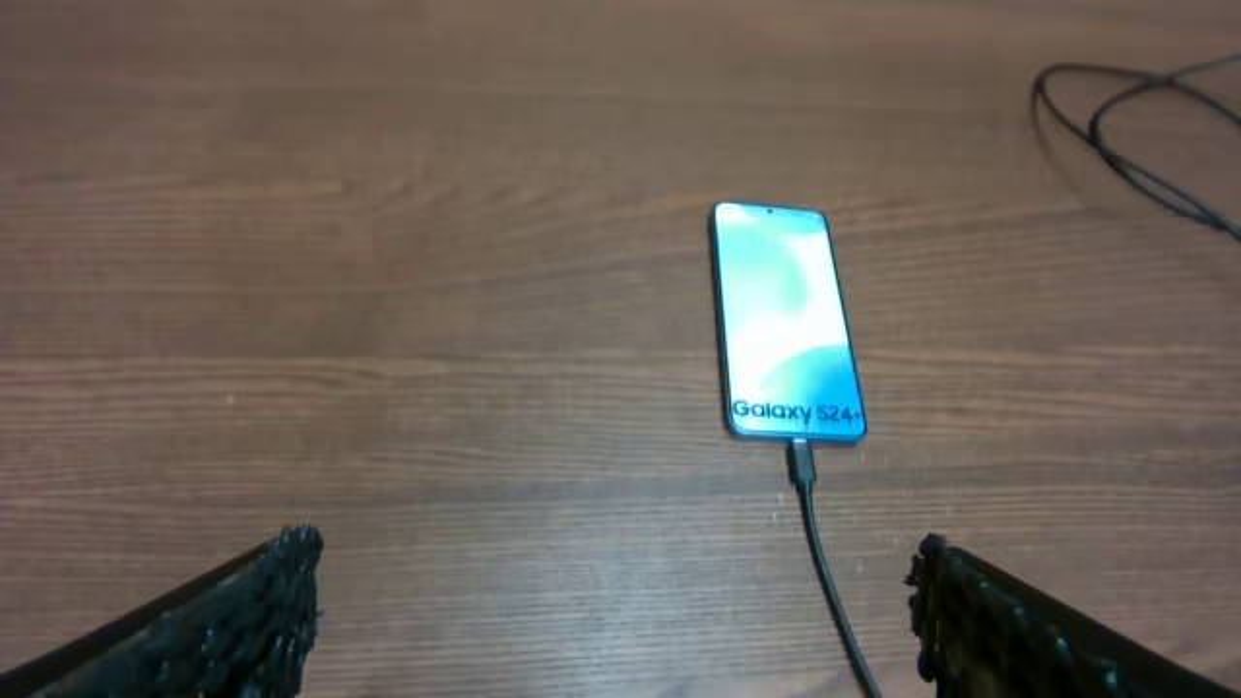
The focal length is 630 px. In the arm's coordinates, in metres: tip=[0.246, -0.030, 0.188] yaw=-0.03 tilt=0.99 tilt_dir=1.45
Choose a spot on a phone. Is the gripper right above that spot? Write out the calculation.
Phone: pixel (786, 348)
Where the gripper would land: (552, 666)
Offset right in the picture ≈ 0.119 m
Offset up in the picture ≈ 0.161 m
Picture right, in the arm's axes = (cos(yaw), sin(yaw)) = (cos(-0.03), sin(-0.03)) = (1.000, -0.030)
Picture up, in the arm's axes = (-sin(yaw), cos(yaw)) = (0.030, 1.000)
Move = offset right × picture right + offset up × picture up = 0.119 × (1.000, -0.030) + 0.161 × (0.030, 1.000) = (0.124, 0.157) m
Goal = tip + move = (0.246, -0.030) + (0.124, 0.157) = (0.370, 0.127) m
Distance to move = √(0.124² + 0.157²) = 0.200 m
Lined up (within 0.02 m)? 0.200 ≥ 0.02, so no
